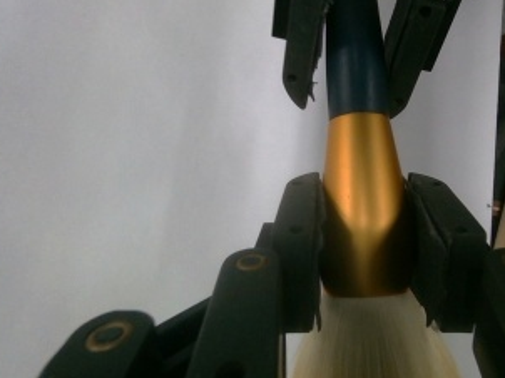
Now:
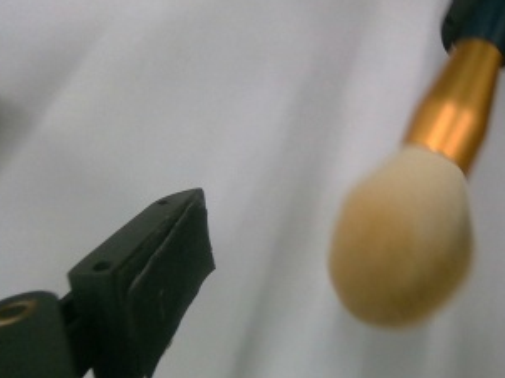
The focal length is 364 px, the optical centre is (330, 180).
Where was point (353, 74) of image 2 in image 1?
[231, 49]
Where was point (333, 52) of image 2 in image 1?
[204, 26]
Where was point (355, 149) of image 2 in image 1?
[245, 138]
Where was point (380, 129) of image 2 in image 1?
[270, 110]
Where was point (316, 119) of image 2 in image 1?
[197, 112]
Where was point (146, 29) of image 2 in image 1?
out of view
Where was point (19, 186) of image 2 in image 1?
out of view
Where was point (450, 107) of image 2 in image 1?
moved
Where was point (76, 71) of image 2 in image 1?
out of view
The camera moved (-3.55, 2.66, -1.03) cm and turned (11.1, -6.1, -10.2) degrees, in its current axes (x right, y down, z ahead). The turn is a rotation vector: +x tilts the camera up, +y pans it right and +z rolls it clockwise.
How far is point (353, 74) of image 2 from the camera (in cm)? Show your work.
Same point in image 1: (231, 49)
Lens distortion: small
With the camera's turn undone = (231, 49) rotated by (-11.1, 6.1, 10.2) degrees = (292, 115)
Parallax in x = 292 - 353 = -61 px
Pixels from centre = 292 - 330 = -38 px
Depth = (focal length × move right - pixels from centre × move ahead) / parallax = (364 × (-3.55) - (-38) × (-1.03)) / (-61) = (-1292.2 - 39.14) / (-61) = -1331.34 / (-61) = 21.8 cm
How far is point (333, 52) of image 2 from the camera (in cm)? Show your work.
Same point in image 1: (204, 26)
Lens distortion: small
With the camera's turn undone = (204, 26) rotated by (-11.1, 6.1, 10.2) degrees = (273, 92)
Parallax in x = 273 - 333 = -60 px
Pixels from centre = 273 - 330 = -57 px
Depth = (focal length × move right - pixels from centre × move ahead) / parallax = (364 × (-3.55) - (-57) × (-1.03)) / (-60) = (-1292.2 - 58.71) / (-60) = -1350.91 / (-60) = 22.5 cm
